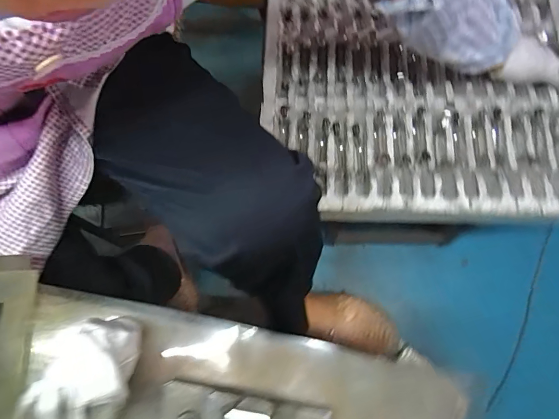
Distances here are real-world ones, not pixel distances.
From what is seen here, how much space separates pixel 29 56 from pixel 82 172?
0.215 metres

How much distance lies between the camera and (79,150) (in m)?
0.419

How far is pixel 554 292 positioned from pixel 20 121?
1372 millimetres

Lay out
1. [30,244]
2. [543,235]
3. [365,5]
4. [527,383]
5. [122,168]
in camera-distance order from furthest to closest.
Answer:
[527,383] > [543,235] > [365,5] > [30,244] > [122,168]

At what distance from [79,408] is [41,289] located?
145 millimetres

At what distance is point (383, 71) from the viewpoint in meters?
0.670

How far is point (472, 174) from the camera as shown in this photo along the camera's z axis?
0.583m

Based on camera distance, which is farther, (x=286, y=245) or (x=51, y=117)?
(x=51, y=117)

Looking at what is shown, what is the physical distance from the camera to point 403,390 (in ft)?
0.995

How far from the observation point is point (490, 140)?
61.8cm

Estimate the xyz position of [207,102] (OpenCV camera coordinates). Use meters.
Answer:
(-0.071, -0.108, 0.373)

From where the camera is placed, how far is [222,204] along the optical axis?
1.053ft

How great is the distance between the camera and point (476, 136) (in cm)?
62.3

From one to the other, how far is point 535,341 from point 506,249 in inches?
13.63

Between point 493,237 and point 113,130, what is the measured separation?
3.481 feet

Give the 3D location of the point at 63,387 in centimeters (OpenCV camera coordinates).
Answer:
(-14.6, 12.0, 28.0)

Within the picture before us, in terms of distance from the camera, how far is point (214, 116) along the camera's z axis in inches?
14.19

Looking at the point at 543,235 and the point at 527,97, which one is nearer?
the point at 527,97

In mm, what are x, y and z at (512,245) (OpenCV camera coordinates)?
(675, 102, 1041)

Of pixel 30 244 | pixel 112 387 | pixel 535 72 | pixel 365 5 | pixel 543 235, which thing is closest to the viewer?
pixel 112 387

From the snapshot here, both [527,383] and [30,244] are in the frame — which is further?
[527,383]

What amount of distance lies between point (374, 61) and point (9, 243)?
62.0 centimetres

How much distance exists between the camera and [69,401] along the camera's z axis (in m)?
0.278
